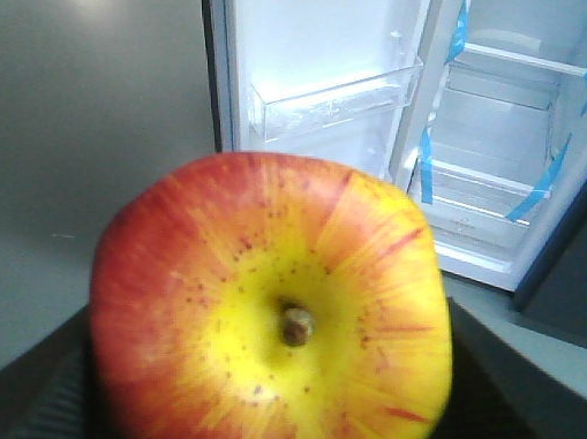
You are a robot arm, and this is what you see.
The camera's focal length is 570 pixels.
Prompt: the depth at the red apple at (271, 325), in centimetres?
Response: 9.9 centimetres

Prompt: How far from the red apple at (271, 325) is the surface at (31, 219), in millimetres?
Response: 1687 millimetres

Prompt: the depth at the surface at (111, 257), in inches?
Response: 3.8 inches

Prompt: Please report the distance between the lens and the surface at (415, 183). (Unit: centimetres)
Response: 137.5 centimetres

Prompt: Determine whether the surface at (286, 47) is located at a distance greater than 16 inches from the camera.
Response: yes

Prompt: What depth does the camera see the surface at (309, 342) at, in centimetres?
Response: 9.8 centimetres

